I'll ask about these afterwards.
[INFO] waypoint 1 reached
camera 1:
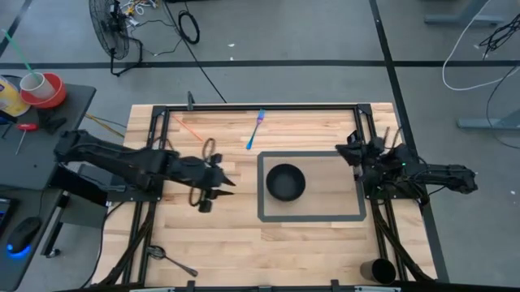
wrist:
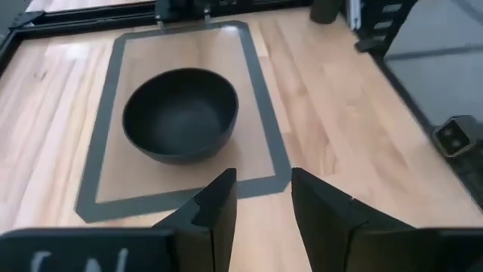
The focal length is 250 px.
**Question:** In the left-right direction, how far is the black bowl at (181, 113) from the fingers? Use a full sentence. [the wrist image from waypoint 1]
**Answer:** With respect to the gripper tips, the lateral displacement of the black bowl at (181, 113) is 0.104 m left.

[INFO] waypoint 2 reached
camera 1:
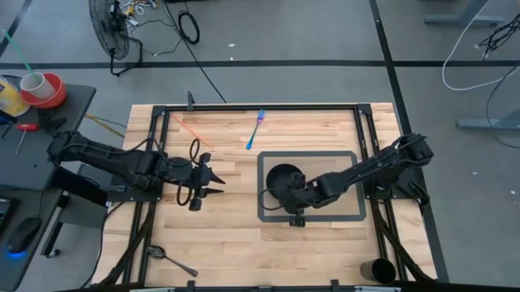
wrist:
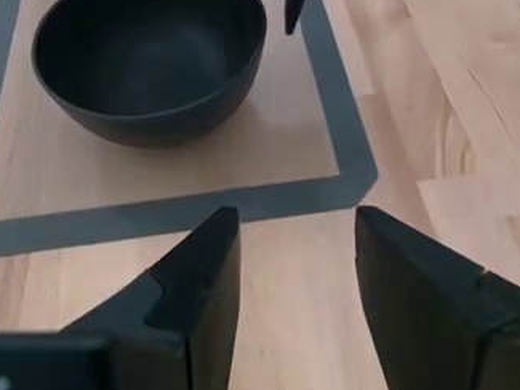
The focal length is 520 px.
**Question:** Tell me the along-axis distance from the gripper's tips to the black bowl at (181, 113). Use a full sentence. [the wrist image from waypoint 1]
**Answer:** The black bowl at (181, 113) lies ahead of the gripper tips, along the gripper axis, by 0.260 m.

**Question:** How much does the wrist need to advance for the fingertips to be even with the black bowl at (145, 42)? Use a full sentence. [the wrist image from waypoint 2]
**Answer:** Counting only the direction the gripper points, the black bowl at (145, 42) is ahead of the jaw tips by 0.285 m.

